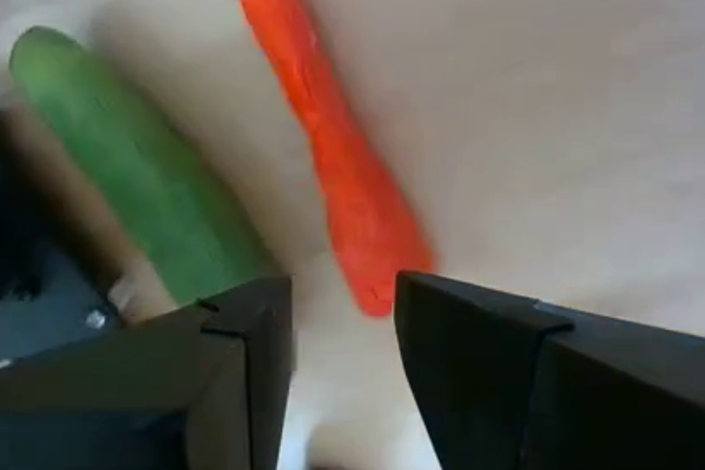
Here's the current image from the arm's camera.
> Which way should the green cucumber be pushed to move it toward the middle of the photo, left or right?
right
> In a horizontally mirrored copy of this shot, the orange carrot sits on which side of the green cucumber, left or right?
left
